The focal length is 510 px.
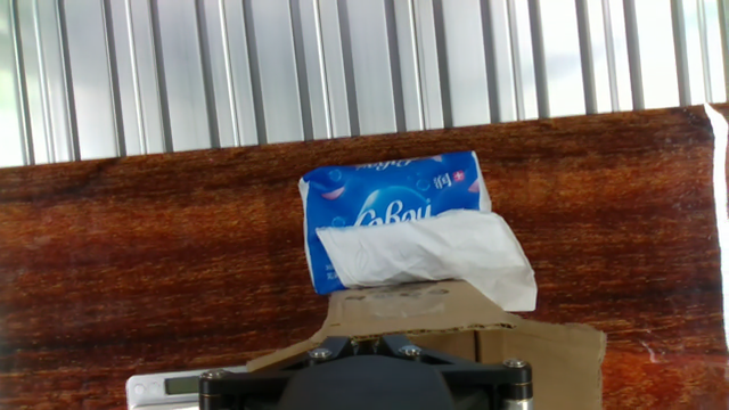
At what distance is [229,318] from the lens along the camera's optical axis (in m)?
0.439

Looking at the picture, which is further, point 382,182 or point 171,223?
point 171,223

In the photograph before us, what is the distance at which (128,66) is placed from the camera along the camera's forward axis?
1.435ft

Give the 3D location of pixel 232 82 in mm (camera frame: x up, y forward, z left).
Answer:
(110, 437, 115)

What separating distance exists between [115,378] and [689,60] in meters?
0.556

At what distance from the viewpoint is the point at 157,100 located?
1.435ft

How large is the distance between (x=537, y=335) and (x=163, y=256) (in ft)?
1.019

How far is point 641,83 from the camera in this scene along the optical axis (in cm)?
43.5

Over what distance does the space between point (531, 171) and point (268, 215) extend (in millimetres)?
227

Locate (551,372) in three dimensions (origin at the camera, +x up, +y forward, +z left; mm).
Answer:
(-86, 275, -97)

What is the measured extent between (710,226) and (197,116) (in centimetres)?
44.4

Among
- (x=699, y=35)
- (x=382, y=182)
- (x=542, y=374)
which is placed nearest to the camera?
(x=542, y=374)

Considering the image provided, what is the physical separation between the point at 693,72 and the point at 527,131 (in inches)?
5.82

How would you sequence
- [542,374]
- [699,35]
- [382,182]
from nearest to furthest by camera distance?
1. [542,374]
2. [382,182]
3. [699,35]

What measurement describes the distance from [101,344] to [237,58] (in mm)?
269

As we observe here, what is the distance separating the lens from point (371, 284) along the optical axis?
1.309ft

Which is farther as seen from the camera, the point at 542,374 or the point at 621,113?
the point at 621,113

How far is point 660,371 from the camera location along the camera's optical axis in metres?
0.439

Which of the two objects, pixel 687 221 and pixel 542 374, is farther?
pixel 687 221

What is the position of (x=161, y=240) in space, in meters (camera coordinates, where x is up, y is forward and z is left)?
(-0.024, 0.439, 0.177)

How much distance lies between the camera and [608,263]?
1.436 ft

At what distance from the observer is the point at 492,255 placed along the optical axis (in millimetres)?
386

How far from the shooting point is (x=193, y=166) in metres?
0.437
